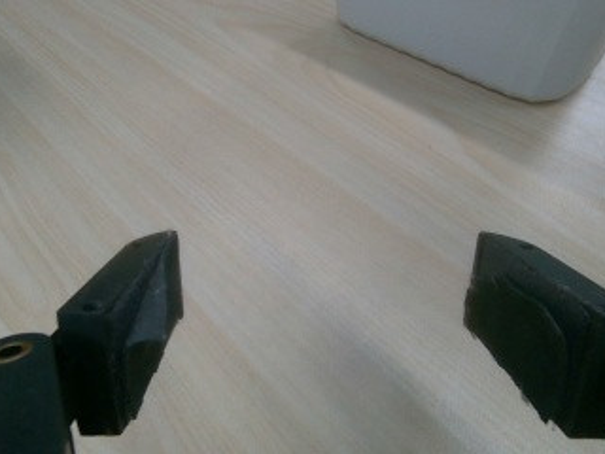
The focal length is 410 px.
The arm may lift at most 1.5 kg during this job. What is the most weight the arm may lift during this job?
1.5 kg
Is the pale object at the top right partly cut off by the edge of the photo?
Yes, it is cut off.
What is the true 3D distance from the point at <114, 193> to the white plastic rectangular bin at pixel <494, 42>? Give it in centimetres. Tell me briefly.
About 19.3 cm apart.
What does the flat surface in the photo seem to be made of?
It seems to be made of light wood or a wood-grain laminate.
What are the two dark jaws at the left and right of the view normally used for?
They are used for gripping and holding objects.
